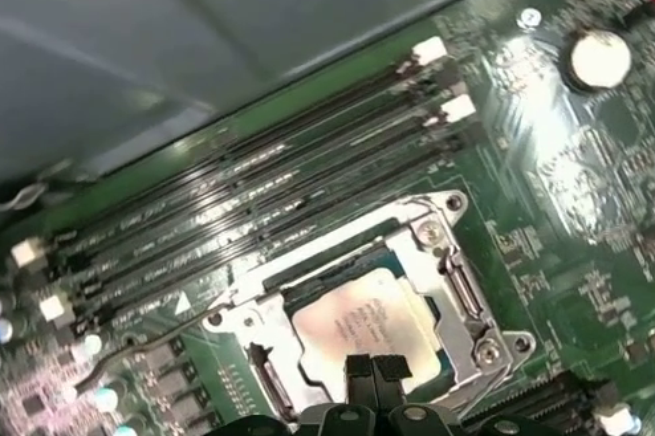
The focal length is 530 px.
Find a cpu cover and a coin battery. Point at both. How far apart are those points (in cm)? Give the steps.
Cpu cover: at (456, 280), depth ≈ 18.0 cm
Coin battery: at (602, 57), depth ≈ 17.8 cm
Difference in the image plane ≈ 9.1 cm
Depth difference = 18.0 - 17.8 = 0.2 cm
Straight-line distance = √(difference in the image plane² + depth difference²) = √(9.1² + 0.2²) = 9.1 cm
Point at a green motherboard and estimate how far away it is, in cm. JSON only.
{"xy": [582, 198], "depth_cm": 18.5}
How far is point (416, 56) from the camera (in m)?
0.169
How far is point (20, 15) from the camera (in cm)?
7.5
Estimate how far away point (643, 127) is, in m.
0.184
